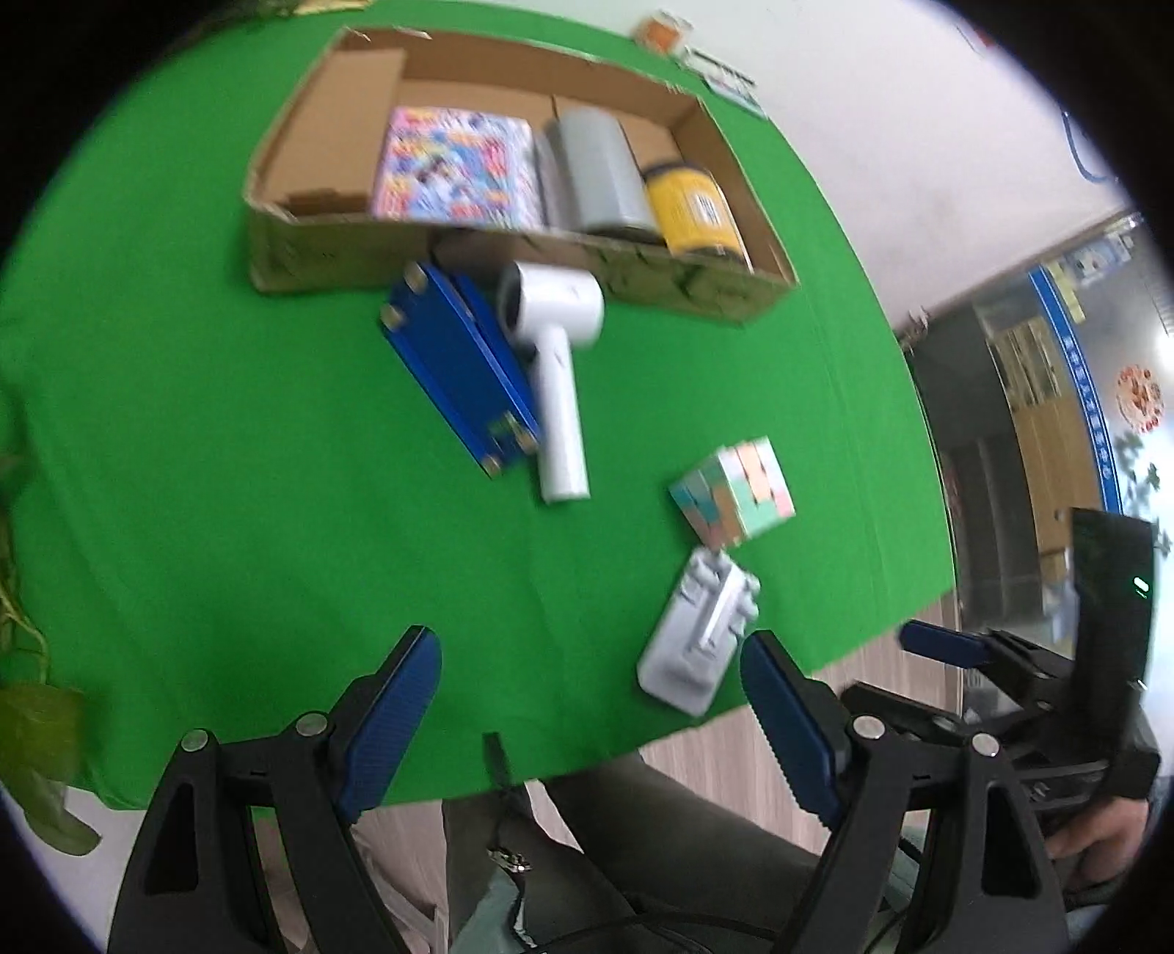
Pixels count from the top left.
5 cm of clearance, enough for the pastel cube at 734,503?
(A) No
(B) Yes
(A) No
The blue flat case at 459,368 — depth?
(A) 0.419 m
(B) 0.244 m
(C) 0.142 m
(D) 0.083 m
(B) 0.244 m
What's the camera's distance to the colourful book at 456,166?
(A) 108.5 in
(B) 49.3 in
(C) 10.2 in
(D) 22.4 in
(C) 10.2 in
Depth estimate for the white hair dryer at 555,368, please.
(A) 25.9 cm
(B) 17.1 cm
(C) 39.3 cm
(A) 25.9 cm
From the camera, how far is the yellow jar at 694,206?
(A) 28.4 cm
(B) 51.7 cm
(A) 28.4 cm
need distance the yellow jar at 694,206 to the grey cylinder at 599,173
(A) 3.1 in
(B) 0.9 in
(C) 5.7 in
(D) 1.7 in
(A) 3.1 in
